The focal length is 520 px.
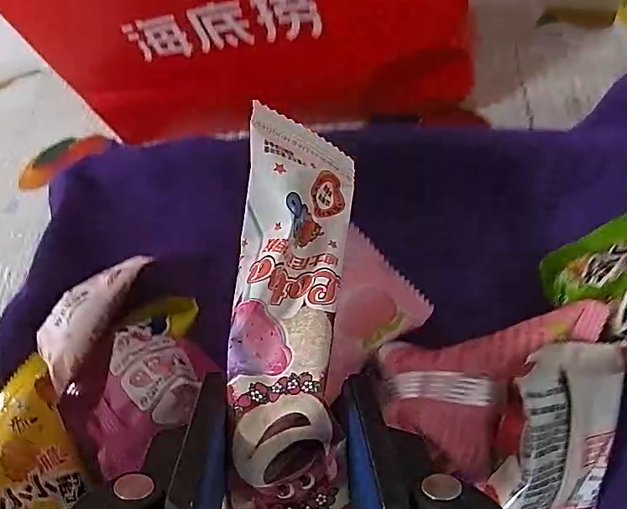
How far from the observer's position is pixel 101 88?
0.269 meters

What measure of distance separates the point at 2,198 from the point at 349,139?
26.9 cm

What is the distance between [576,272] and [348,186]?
0.119 metres

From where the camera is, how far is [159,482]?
0.078m

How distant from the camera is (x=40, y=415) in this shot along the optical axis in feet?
0.591

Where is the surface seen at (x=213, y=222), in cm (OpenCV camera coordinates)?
(-5.1, -1.6, 25.9)

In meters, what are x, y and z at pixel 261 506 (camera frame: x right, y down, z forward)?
(-0.011, 0.054, 0.101)

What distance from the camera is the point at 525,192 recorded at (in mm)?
219

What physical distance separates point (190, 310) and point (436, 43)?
0.162m

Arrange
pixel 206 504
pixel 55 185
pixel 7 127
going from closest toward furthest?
pixel 206 504 → pixel 55 185 → pixel 7 127

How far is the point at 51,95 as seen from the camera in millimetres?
379

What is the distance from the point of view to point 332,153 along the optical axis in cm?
13.4

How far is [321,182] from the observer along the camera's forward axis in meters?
0.130

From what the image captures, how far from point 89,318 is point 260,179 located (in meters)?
0.130

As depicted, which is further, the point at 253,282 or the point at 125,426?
the point at 125,426

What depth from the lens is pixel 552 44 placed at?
283 mm

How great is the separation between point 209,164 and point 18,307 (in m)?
0.123

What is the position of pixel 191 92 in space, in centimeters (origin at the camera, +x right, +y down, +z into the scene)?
(-6.5, -8.8, 26.4)

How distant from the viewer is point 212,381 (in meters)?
0.113

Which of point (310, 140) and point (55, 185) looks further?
point (55, 185)

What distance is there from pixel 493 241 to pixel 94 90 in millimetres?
232

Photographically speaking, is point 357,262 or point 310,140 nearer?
point 310,140

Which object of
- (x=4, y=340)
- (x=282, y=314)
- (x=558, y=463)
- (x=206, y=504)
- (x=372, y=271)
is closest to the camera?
(x=206, y=504)
